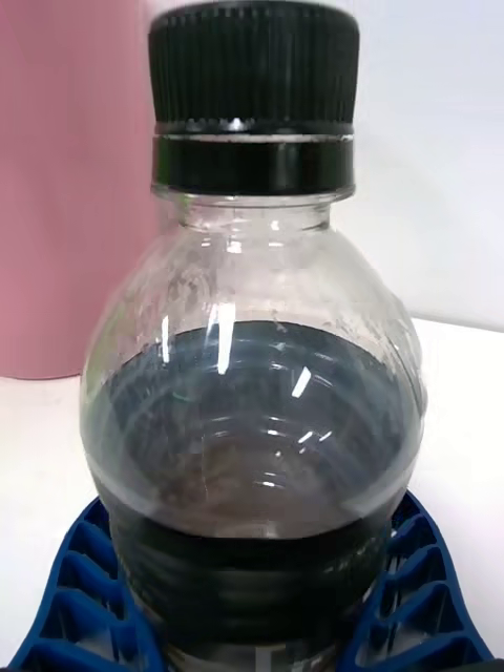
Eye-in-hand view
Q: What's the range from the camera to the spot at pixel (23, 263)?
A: ~222 millimeters
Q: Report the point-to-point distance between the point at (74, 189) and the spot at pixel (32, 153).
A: ~25 millimeters
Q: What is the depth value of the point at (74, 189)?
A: ~214 millimeters
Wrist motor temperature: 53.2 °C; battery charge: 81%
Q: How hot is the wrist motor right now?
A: 53.2 °C
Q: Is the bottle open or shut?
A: Shut
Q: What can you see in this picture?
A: A clear bottle with a black screw cap and dark liquid inside sits between blue ribbed gripper fingers, with a pink object and a pale wall behind it.
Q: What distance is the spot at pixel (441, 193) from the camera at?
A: ~277 millimeters
